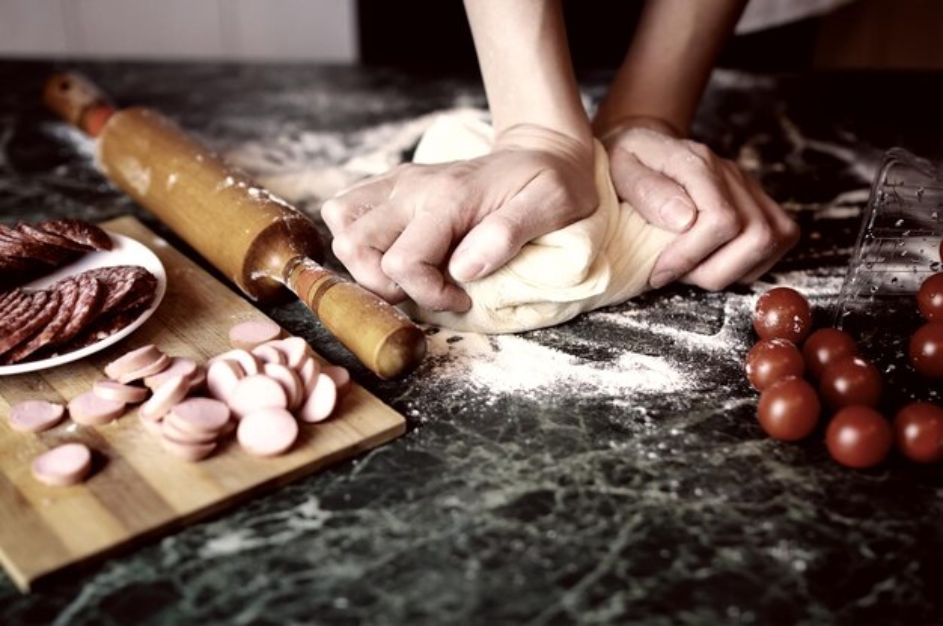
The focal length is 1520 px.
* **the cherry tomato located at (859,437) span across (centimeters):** 2.9
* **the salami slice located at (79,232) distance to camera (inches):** 31.0
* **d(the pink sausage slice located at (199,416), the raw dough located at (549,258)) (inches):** 7.6
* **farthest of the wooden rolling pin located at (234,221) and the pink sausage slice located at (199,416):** wooden rolling pin
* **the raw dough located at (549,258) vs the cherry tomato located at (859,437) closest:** cherry tomato
